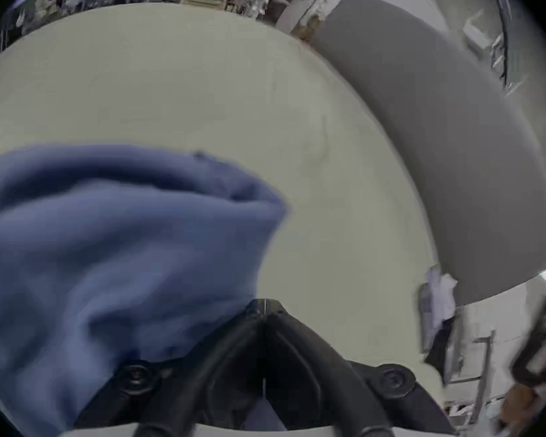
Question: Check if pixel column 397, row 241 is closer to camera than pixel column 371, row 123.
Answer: yes

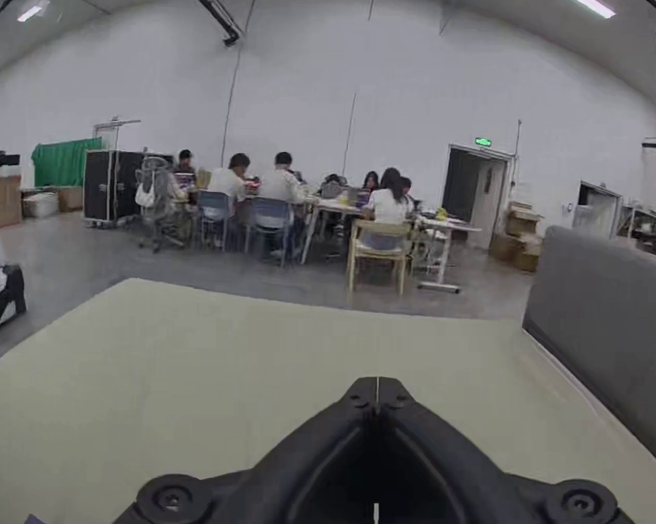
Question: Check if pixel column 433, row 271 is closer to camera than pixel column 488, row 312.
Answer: no

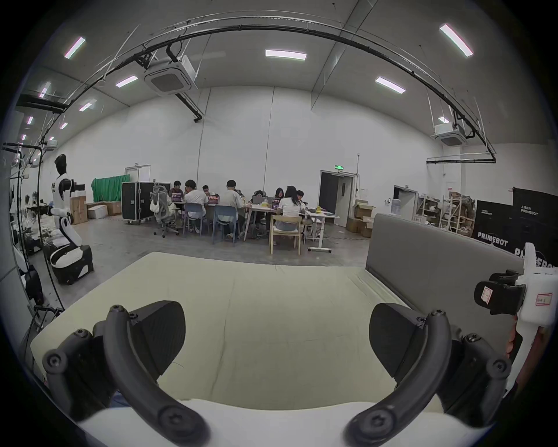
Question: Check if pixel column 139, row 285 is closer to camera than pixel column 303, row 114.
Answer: yes

